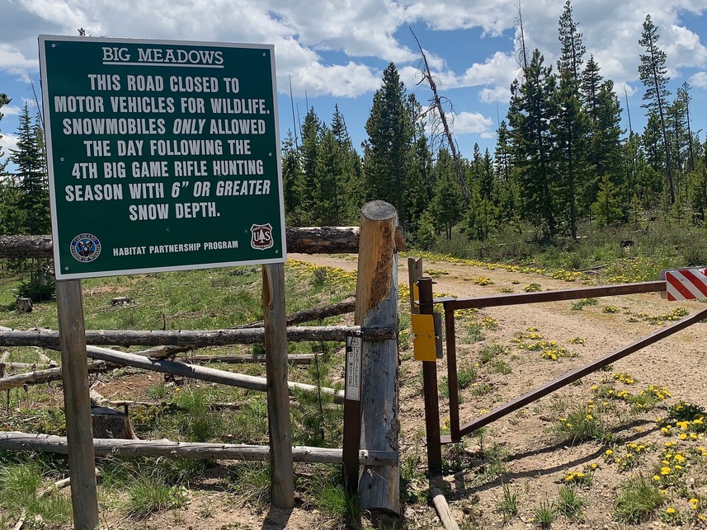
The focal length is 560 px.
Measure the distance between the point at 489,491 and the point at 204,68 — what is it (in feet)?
12.9

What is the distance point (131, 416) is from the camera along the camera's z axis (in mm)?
6309

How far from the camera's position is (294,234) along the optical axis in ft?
15.2

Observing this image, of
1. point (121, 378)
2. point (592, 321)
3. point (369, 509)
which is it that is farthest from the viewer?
point (592, 321)

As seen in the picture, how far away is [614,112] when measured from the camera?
43.4 metres

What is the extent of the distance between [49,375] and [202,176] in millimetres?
3621

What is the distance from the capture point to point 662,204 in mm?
43814

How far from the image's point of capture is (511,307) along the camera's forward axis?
12118mm

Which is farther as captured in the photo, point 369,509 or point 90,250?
point 369,509

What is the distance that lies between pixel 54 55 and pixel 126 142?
0.63 metres

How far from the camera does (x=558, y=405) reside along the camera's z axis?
20.1 ft

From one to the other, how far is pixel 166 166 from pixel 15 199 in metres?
47.1

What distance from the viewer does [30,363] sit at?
335 inches

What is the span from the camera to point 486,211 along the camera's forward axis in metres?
36.6

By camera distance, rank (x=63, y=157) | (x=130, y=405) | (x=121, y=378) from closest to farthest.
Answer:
(x=63, y=157) < (x=130, y=405) < (x=121, y=378)

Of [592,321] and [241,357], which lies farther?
[592,321]

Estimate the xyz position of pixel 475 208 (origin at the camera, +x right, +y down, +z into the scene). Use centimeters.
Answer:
(799, -375, 3624)

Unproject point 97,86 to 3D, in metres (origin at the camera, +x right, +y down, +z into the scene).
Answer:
(-1.57, -1.10, 3.38)

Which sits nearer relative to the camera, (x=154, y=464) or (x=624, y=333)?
(x=154, y=464)

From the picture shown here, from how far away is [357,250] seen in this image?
184 inches

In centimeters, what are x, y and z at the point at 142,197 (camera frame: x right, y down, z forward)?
(-134, -43, 353)

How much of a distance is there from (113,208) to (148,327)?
35.2 ft

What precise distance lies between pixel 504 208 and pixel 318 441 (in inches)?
1408
